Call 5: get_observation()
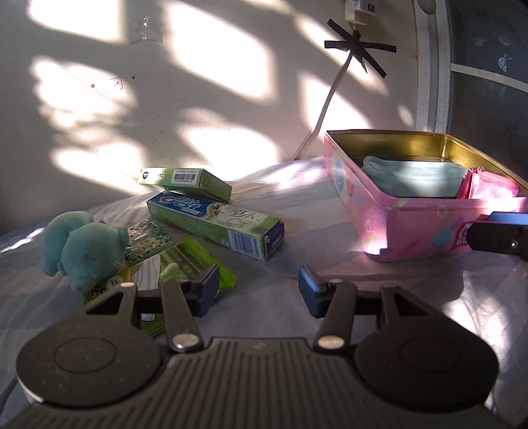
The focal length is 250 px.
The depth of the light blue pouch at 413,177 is 12.0 inches.
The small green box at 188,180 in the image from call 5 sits 12.0 inches from the camera.
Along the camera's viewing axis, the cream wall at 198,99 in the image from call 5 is 15.8 inches out.
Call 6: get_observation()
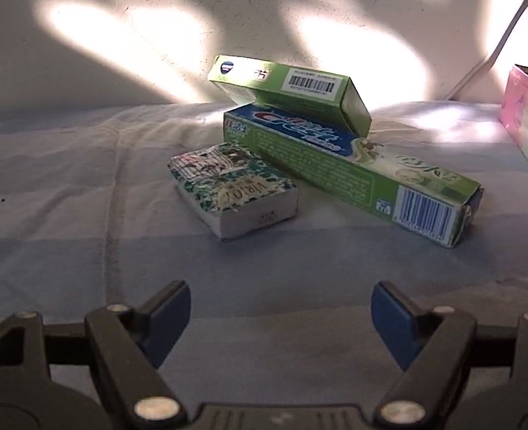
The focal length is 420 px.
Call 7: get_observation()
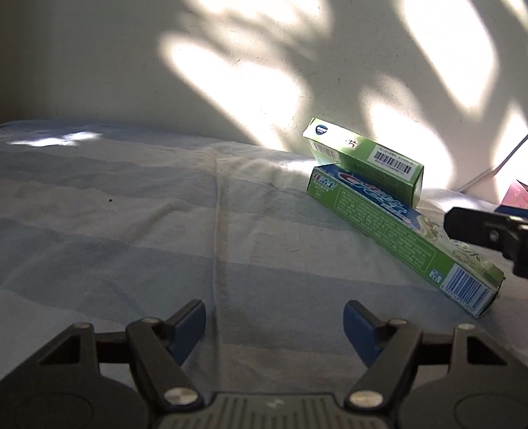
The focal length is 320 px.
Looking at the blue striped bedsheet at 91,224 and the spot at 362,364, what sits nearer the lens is the spot at 362,364.
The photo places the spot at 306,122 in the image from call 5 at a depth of 19.4 inches.
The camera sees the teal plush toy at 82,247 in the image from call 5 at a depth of 7.4 inches.
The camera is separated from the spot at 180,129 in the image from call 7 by 16.0 inches.
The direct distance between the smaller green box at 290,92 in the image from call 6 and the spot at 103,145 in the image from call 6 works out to 6.5 inches.
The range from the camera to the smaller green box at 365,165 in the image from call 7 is 11.1 inches.
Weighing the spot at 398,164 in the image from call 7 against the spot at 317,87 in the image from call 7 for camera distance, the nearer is the spot at 398,164 in the image from call 7.
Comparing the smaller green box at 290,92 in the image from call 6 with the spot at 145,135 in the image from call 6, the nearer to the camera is the smaller green box at 290,92 in the image from call 6.
